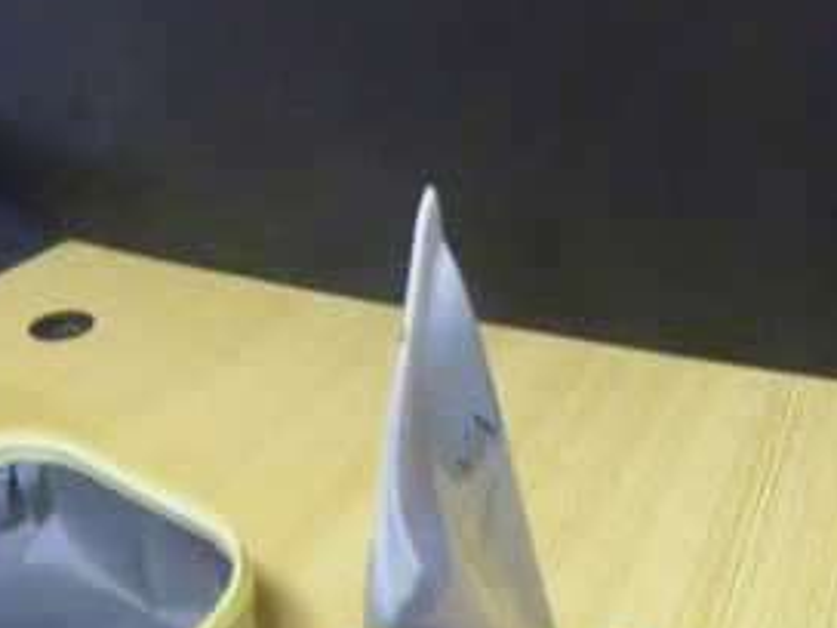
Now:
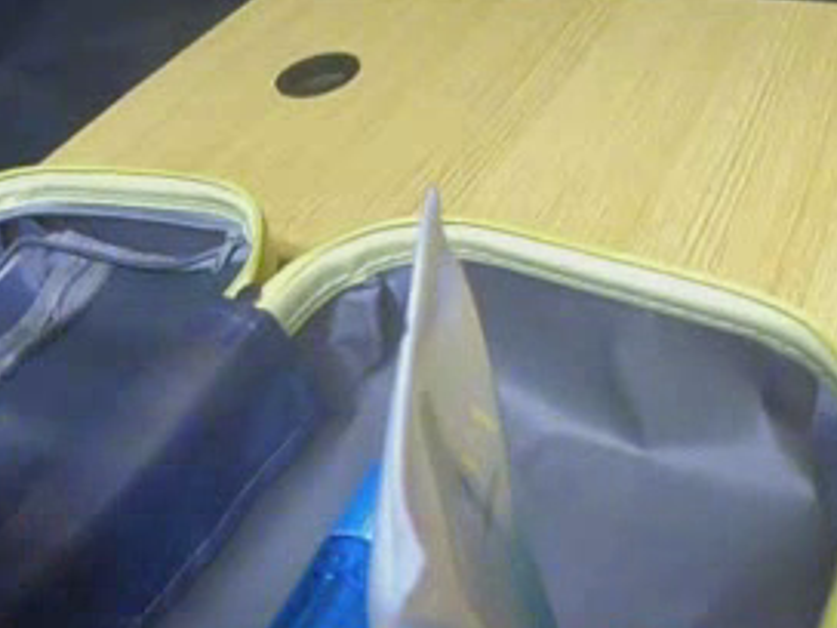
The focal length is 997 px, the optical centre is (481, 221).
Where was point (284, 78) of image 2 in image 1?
[37, 323]
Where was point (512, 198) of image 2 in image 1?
[148, 440]
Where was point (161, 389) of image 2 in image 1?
out of view
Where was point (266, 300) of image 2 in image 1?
out of view
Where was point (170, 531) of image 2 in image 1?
out of view
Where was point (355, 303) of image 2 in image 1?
out of view
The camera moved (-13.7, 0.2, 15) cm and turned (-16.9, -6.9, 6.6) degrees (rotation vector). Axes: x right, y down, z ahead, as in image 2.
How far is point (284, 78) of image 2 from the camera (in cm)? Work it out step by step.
Same point in image 1: (37, 323)
Lens distortion: too large to triangulate
Estimated depth ~ 61.1 cm
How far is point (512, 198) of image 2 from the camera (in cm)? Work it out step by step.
Same point in image 1: (148, 440)
Lens distortion: too large to triangulate
Estimated depth ~ 46.9 cm
